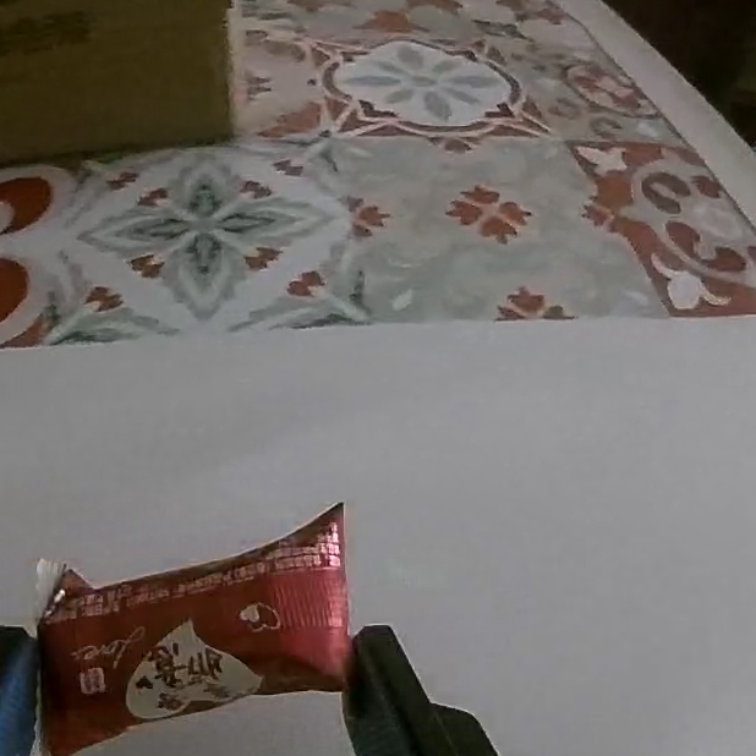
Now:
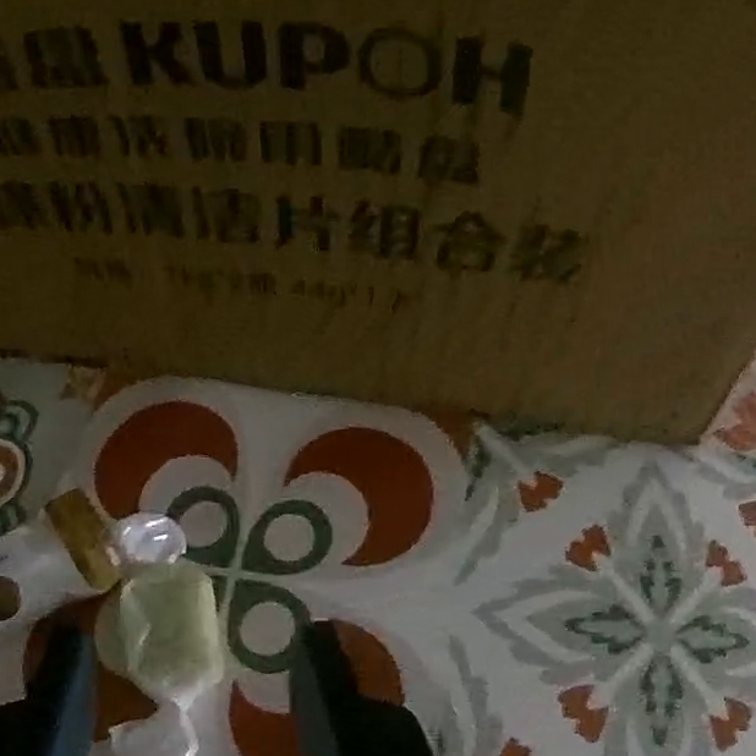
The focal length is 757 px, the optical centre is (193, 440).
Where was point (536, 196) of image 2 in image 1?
out of view
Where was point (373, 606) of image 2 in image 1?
[12, 247]
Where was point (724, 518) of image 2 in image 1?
[260, 170]
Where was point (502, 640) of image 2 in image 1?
[92, 246]
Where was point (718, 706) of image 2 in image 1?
[250, 251]
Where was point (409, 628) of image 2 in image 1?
[33, 252]
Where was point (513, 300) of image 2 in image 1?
[65, 63]
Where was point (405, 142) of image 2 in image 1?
out of view
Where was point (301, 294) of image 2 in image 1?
out of view
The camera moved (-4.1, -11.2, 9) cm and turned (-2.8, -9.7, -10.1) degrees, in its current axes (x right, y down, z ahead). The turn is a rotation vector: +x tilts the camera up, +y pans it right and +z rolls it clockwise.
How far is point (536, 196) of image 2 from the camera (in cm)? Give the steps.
In image 1: out of view, so can't triangulate
Depth ≈ 11.1 cm
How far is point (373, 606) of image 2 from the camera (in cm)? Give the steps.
In image 1: (12, 247)
Lens distortion: too large to triangulate
Depth ≈ 14.4 cm
